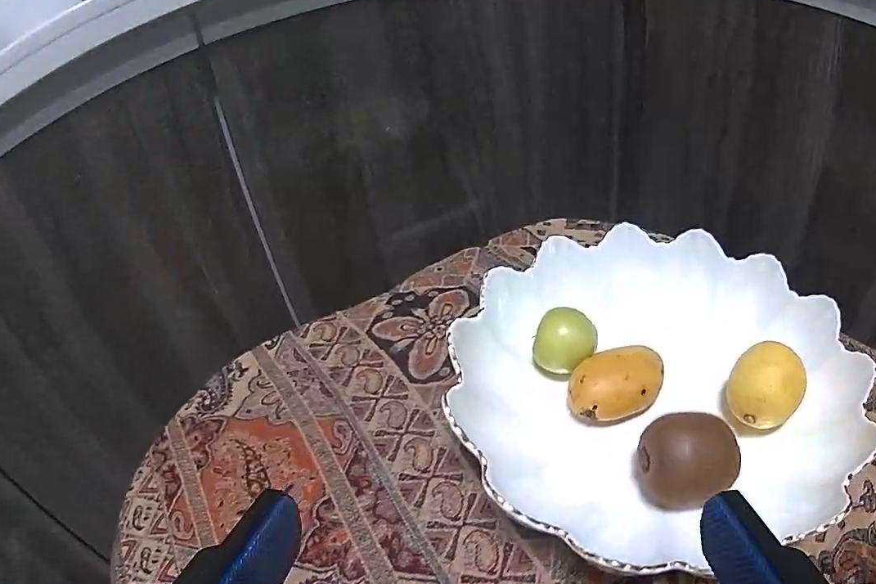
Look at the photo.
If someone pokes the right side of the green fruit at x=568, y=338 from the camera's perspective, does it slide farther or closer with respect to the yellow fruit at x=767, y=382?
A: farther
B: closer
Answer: A
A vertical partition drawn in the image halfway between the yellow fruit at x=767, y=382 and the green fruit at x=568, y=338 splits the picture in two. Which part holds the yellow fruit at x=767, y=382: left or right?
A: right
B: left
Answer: A
